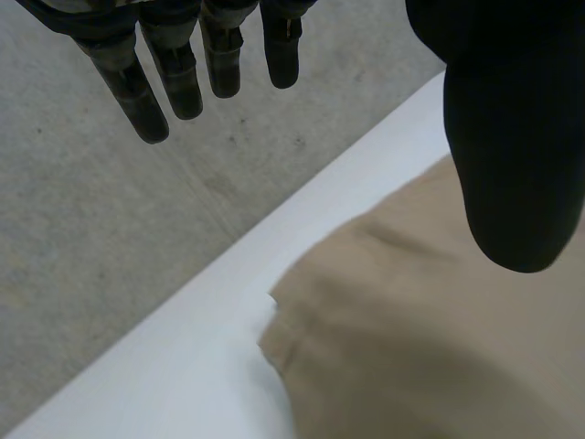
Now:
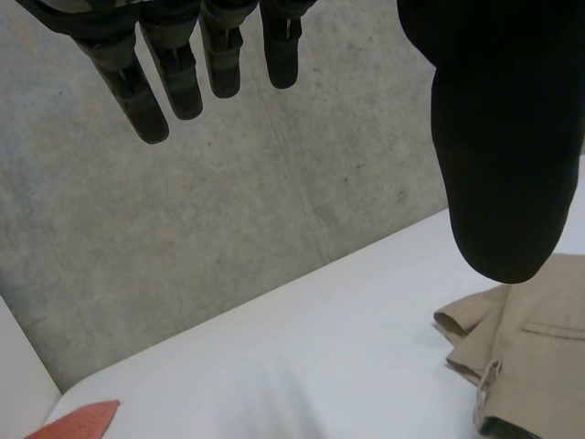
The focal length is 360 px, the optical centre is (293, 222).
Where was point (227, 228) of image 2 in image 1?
[99, 231]
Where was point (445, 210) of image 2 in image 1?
[351, 148]
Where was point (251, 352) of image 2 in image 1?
[158, 374]
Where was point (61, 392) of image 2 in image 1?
out of view
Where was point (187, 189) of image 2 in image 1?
[27, 196]
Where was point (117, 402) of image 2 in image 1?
out of view
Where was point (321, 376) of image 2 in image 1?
[242, 379]
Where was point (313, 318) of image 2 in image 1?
[226, 307]
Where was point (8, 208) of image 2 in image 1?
out of view
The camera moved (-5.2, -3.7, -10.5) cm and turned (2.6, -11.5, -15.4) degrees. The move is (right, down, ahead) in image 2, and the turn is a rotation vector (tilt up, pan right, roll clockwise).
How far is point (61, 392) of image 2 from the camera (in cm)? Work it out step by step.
Match in image 1: out of view, so can't triangulate
Depth ≈ 67.2 cm
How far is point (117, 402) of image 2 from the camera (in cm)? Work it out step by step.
Match in image 1: out of view, so can't triangulate
Depth ≈ 52.5 cm
